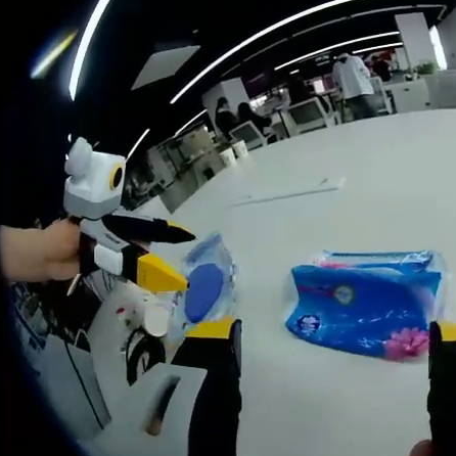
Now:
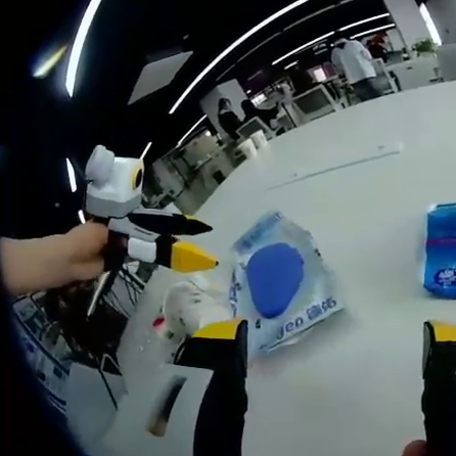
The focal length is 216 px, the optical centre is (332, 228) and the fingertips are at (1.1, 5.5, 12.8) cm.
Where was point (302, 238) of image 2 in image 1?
[227, 263]
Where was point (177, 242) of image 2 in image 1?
[144, 255]
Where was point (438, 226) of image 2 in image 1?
[307, 278]
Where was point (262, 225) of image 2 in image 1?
[205, 244]
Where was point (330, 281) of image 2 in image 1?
[231, 305]
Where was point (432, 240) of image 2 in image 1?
[304, 288]
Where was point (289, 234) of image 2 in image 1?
[222, 257]
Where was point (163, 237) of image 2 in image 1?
[130, 247]
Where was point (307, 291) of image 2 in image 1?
[215, 309]
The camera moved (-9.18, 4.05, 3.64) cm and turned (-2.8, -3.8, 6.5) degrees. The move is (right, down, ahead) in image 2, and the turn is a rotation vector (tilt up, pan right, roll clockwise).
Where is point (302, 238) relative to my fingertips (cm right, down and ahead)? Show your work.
Match in image 1: (227, 263)
Lens distortion: too large to triangulate
Depth by eye: about 26.2 cm
Right of the camera: about -3.8 cm
Down from the camera: about 1.2 cm
Offset = (right, down, depth) - fingertips = (-3.8, 1.2, 26.2) - (1.1, 5.5, 12.8) = (-4.9, -4.3, 13.4) cm
Would the fingertips close on that exact spot? no
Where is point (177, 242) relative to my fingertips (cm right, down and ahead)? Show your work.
Match in image 1: (144, 255)
Lens distortion: too large to triangulate
Depth by eye: about 16.6 cm
Right of the camera: about -14.7 cm
Down from the camera: about 1.4 cm
Offset = (right, down, depth) - fingertips = (-14.7, 1.4, 16.6) - (1.1, 5.5, 12.8) = (-15.8, -4.1, 3.8) cm
Would the fingertips close on that exact spot? no
